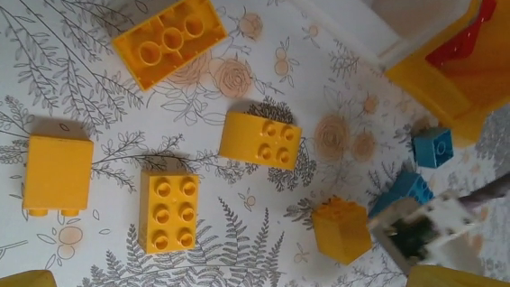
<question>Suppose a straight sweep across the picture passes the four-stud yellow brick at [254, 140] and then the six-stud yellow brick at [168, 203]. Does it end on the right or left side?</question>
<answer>left</answer>
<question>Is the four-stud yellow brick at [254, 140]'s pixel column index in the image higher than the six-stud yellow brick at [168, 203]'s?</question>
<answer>yes</answer>
